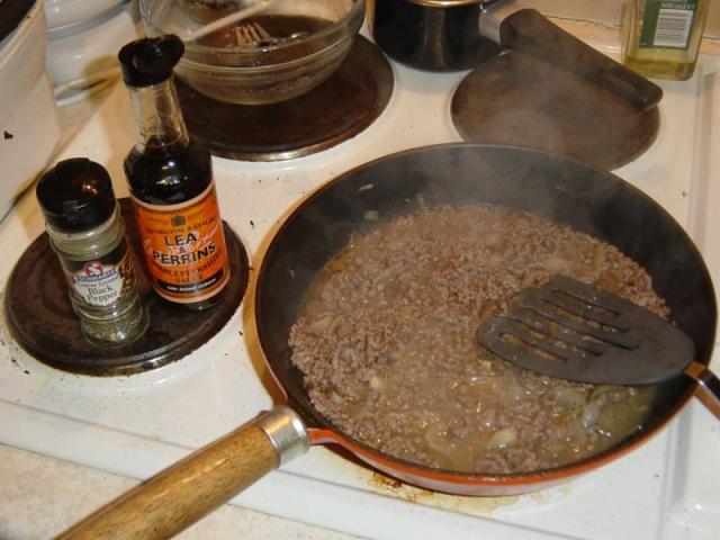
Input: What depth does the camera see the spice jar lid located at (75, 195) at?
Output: 65.8 cm.
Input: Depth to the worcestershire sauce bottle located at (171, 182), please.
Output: 68.6 cm.
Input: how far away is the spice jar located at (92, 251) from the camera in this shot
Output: 68.6 cm.
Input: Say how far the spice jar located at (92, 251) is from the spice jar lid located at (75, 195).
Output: 4.2 cm.
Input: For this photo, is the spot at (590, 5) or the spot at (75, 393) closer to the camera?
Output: The spot at (75, 393).
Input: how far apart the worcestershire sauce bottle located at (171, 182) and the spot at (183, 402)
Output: 13.6 cm.
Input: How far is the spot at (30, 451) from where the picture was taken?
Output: 70.3 cm.
